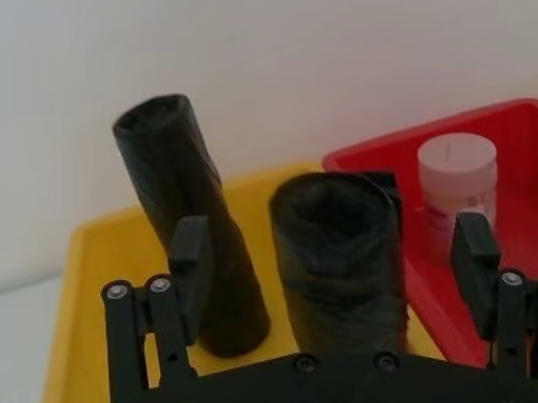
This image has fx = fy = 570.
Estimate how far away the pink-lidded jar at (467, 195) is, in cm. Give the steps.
Actual size ≈ 4.8 cm
Endpoints: (423, 198), (495, 194)
Size in pixels = √((495 - 423)² + (198 - 194)²) = 72 px
Distance = focal length × actual size / size in pixels = 570 × 4.8 / 72 = 38.0 cm
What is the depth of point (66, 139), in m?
0.436
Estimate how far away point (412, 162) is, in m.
0.463
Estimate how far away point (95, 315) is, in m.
0.358
